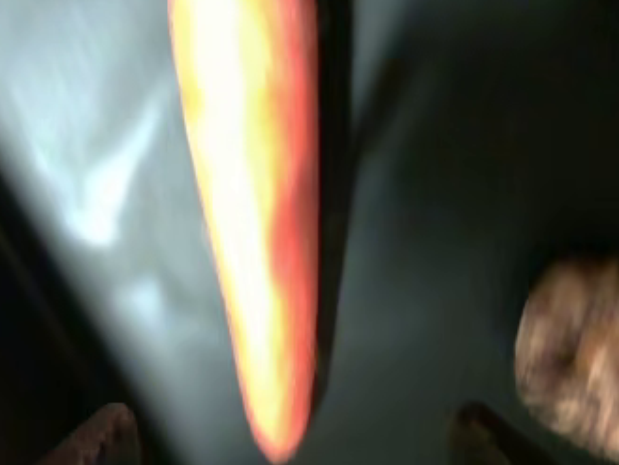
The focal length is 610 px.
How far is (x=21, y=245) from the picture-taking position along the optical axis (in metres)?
0.160

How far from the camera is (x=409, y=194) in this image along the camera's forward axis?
0.153m

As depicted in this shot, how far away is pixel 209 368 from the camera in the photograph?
0.175 metres

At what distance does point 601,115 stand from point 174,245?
0.109 metres

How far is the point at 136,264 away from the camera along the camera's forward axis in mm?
163

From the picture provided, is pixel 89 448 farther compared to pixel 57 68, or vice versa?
pixel 57 68

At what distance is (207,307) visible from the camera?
16.7 centimetres

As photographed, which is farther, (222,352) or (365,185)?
(222,352)

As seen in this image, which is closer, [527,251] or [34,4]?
[34,4]

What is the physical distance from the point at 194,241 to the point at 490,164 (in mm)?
77

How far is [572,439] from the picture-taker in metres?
0.184

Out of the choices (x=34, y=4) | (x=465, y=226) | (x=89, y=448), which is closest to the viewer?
(x=89, y=448)

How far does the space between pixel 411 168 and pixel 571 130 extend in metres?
0.038

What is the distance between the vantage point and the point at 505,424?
0.273 feet

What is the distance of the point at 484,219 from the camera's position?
0.155 meters

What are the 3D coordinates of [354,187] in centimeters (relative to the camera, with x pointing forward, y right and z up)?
(15.2, 1.1, 1.1)

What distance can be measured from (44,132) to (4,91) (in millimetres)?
13

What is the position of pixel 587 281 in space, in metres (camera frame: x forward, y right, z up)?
(0.148, 0.067, -0.012)

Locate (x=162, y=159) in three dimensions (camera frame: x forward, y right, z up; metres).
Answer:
(0.150, -0.036, 0.018)

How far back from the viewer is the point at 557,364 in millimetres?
153

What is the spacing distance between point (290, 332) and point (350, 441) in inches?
2.66

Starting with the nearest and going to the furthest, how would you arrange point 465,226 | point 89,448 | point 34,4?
point 89,448, point 34,4, point 465,226

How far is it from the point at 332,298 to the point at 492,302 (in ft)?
0.139
